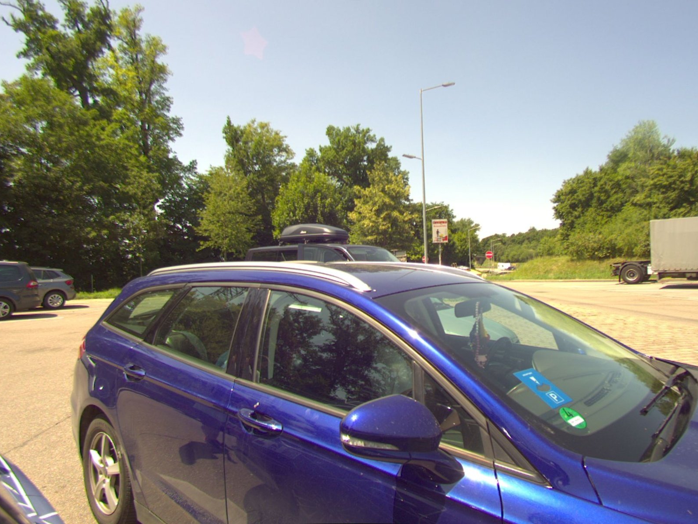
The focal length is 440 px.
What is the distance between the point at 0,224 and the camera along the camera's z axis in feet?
76.2

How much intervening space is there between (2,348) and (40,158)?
22.2 m

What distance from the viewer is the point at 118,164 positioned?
30103 mm

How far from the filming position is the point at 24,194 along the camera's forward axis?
23694 mm

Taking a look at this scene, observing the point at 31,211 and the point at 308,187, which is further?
the point at 308,187

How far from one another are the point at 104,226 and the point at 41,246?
12.1 feet

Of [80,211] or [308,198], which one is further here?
[308,198]

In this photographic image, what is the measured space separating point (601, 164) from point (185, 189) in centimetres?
4474

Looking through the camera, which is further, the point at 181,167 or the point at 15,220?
the point at 181,167

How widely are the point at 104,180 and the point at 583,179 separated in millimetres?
45267

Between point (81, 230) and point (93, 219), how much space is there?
0.89 metres

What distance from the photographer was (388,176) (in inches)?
999

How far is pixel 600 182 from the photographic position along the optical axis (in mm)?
44282

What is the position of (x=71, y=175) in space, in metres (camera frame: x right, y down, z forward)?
(-16.52, -5.00, 26.28)

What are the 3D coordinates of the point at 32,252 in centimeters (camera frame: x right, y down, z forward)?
(-1834, -55, 2567)

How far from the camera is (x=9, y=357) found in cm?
747

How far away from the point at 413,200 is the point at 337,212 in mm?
12300

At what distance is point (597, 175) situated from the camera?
46.8m

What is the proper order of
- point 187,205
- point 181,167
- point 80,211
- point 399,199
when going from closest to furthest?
point 399,199 < point 80,211 < point 187,205 < point 181,167

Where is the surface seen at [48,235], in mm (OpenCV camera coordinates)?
(-16662, -1418, 24544)

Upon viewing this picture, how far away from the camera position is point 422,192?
26779 millimetres

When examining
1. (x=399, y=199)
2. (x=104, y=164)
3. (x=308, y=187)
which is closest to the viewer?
(x=399, y=199)

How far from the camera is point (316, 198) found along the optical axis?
3584cm
